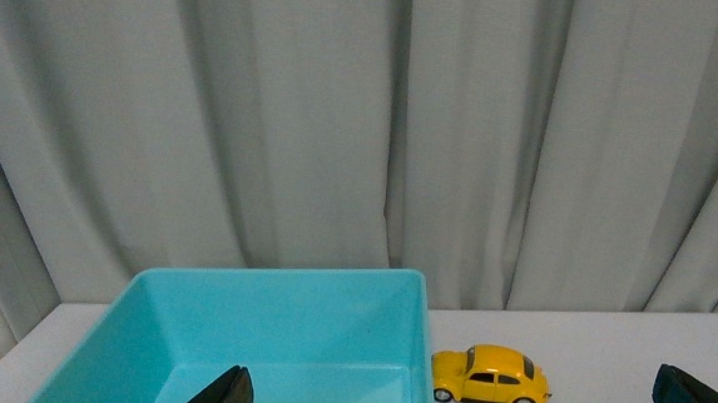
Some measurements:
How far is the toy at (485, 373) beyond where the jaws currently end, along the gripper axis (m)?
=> 0.236 m.
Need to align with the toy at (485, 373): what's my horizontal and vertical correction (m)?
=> Correction is 0.062 m to the right and 0.215 m down.
